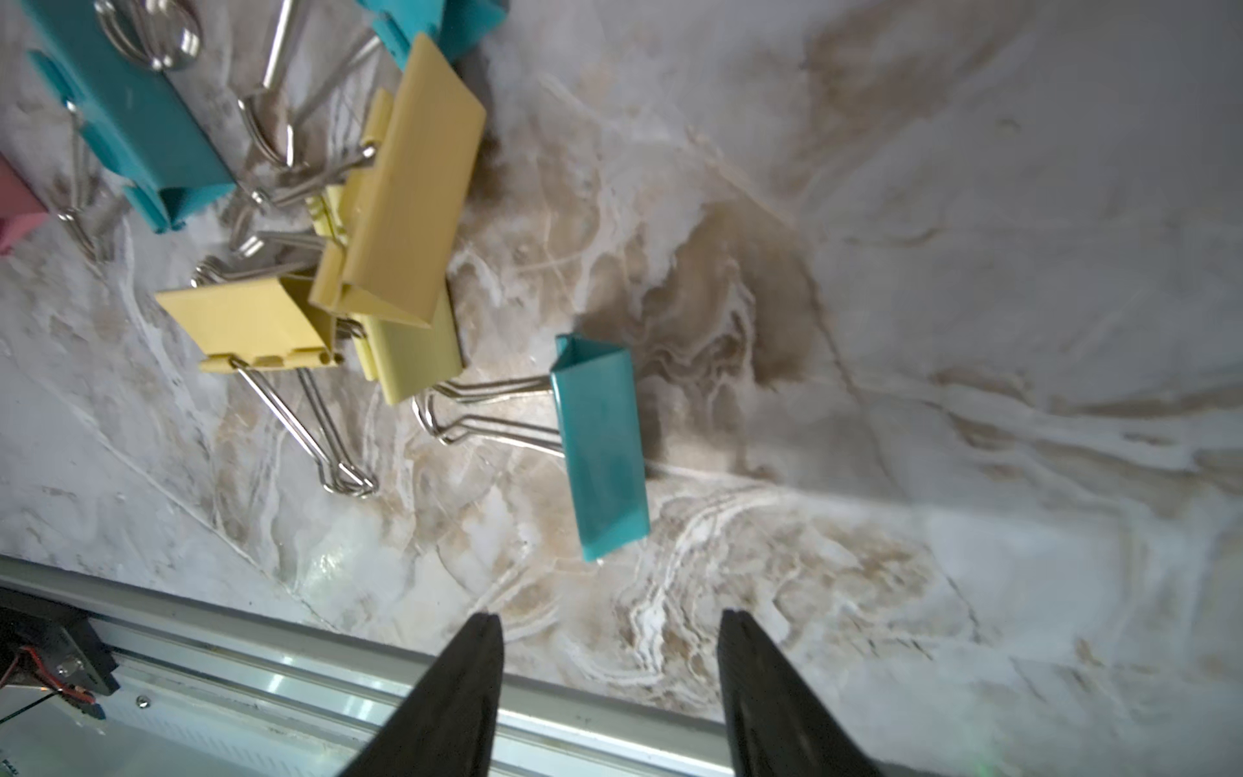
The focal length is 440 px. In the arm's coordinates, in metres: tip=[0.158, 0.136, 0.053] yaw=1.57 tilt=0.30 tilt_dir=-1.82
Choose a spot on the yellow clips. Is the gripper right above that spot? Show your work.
Yellow clips: at (403, 188)
Spot straight below the gripper: (657, 505)
Gap right in the image ≈ -0.046 m
Gap up in the image ≈ 0.084 m
Image right, in the arm's axes = (cos(yaw), sin(yaw)) = (cos(1.57), sin(1.57)) = (0.001, 1.000)
Image up, in the arm's axes = (-sin(yaw), cos(yaw)) = (-1.000, 0.001)
Move = gap right × image right + gap up × image up = -0.046 × (0.001, 1.000) + 0.084 × (-1.000, 0.001) = (-0.084, -0.046) m
Target = tip + move = (0.158, 0.136) + (-0.084, -0.046) = (0.074, 0.090) m
Distance to move = √((-0.084)² + (-0.046)²) = 0.096 m
Lined up (within 0.02 m)? 0.096 ≥ 0.02, so no
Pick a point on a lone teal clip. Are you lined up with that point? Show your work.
Lone teal clip: at (599, 443)
Spot straight below the gripper: (657, 505)
Gap right in the image ≈ -0.010 m
Gap up in the image ≈ 0.032 m
Image right, in the arm's axes = (cos(yaw), sin(yaw)) = (cos(1.57), sin(1.57)) = (0.001, 1.000)
Image up, in the arm's axes = (-sin(yaw), cos(yaw)) = (-1.000, 0.001)
Move = gap right × image right + gap up × image up = -0.010 × (0.001, 1.000) + 0.032 × (-1.000, 0.001) = (-0.032, -0.010) m
Target = tip + move = (0.158, 0.136) + (-0.032, -0.010) = (0.126, 0.126) m
Distance to move = √((-0.032)² + (-0.010)²) = 0.034 m
Lined up (within 0.02 m)? 0.034 ≥ 0.02, so no
